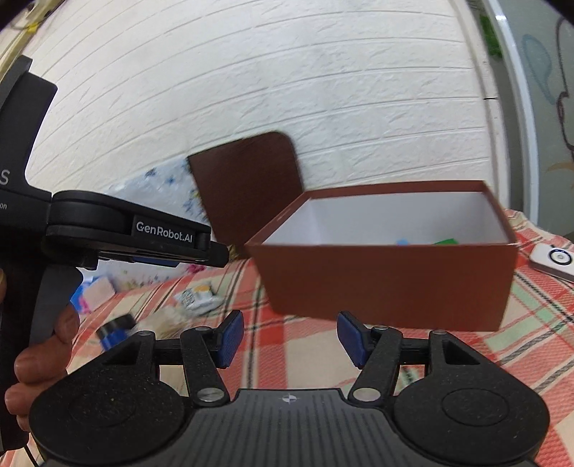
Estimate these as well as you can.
Operator: Report the point-to-point distance between the box @ 387,283 and the spot at 86,110.
Robot: 72.7 centimetres
Operator: What depth does the camera see the spot at 347,210 at?
Robot: 42.9 centimetres
